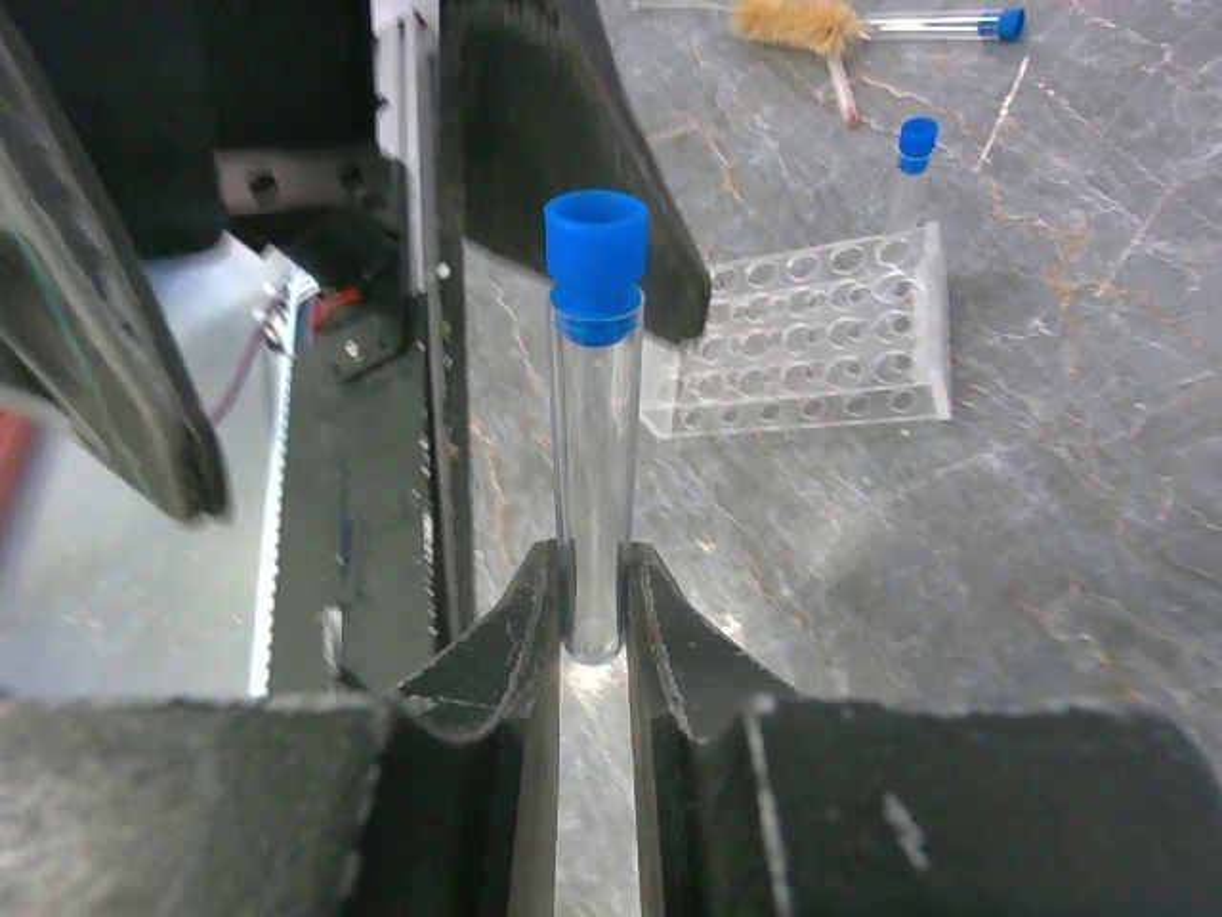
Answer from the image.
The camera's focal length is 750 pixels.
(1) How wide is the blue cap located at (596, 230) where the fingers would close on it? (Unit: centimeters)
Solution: 1.2 centimeters
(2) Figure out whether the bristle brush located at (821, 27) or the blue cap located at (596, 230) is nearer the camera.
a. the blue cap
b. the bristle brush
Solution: a
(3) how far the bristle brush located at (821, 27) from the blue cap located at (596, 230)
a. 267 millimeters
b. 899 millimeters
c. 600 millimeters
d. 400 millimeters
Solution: d
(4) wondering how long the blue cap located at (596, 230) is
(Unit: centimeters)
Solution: 1.9 centimeters
